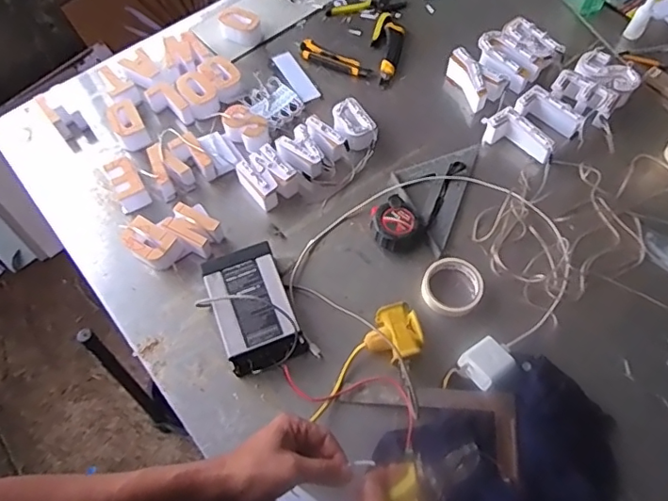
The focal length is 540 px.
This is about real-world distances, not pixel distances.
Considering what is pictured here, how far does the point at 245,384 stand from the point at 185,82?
60.4 centimetres

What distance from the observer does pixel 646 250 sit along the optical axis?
0.872 metres

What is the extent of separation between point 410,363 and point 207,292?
0.323m

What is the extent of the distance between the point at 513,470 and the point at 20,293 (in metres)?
1.657

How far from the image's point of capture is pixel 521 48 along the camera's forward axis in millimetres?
1029

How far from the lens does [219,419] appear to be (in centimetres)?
77.2

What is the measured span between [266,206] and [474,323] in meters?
0.393

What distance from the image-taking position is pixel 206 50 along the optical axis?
1073 mm

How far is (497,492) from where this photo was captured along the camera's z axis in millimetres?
679

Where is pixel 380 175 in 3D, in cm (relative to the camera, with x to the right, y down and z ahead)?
(8.3, -13.4, 95.6)

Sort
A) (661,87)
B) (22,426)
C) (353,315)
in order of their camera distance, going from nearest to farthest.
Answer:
(353,315) < (661,87) < (22,426)

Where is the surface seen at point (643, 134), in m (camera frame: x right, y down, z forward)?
(0.595, -0.224, 1.030)

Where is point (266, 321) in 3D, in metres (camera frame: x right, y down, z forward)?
(-0.098, 0.103, 0.777)

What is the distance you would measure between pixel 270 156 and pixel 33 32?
125.0cm

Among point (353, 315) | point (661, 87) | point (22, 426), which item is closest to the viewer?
point (353, 315)

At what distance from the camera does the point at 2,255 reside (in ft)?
5.980

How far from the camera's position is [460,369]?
0.746 m

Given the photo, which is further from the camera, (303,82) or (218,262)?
(303,82)

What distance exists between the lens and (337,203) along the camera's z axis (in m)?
0.933

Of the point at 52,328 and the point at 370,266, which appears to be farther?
the point at 52,328

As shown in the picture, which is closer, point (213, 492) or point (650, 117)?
point (213, 492)

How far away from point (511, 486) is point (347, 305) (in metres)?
0.333

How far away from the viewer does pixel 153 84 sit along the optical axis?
103.9 centimetres
